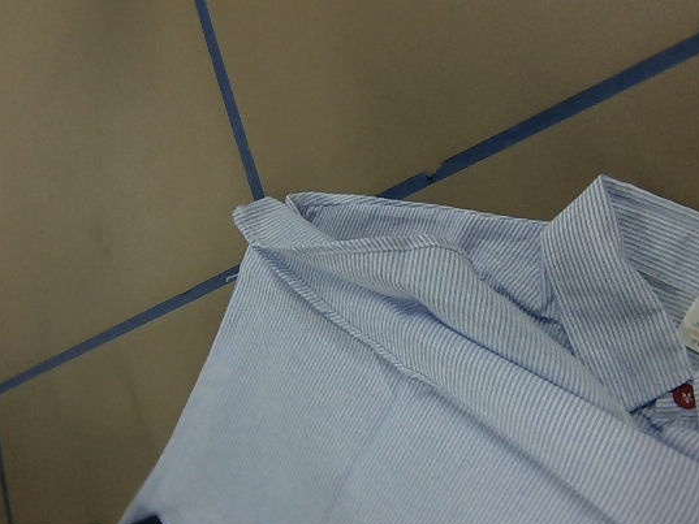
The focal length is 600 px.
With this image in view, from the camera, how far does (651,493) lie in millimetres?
277

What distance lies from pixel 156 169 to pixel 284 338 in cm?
19.7

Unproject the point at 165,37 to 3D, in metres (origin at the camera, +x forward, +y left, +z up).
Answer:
(0.504, 0.149, 0.184)

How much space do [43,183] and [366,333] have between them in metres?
0.390

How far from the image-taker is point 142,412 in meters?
0.502

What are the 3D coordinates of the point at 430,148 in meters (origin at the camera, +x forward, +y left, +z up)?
(0.370, -0.050, 0.069)

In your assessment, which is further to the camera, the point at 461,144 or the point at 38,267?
the point at 38,267

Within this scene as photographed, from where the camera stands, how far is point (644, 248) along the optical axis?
0.299 metres

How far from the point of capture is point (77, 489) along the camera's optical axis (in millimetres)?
544

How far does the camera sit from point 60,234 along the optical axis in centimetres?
57.0

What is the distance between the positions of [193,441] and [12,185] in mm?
346

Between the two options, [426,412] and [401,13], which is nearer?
[426,412]

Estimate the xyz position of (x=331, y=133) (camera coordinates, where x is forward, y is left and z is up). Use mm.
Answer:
(409, 12, 87)

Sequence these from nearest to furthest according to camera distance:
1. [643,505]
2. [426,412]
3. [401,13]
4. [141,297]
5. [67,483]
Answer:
[643,505], [426,412], [401,13], [141,297], [67,483]

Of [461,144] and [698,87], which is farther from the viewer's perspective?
[461,144]

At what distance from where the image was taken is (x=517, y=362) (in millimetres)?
313

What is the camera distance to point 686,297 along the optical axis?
0.291m

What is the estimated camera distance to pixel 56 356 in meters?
0.568

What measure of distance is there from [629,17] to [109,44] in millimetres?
428

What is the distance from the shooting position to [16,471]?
594 millimetres

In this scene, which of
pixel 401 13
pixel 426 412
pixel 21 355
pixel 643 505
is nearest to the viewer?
pixel 643 505

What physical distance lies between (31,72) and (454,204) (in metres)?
0.471

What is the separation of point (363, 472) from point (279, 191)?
20.0cm
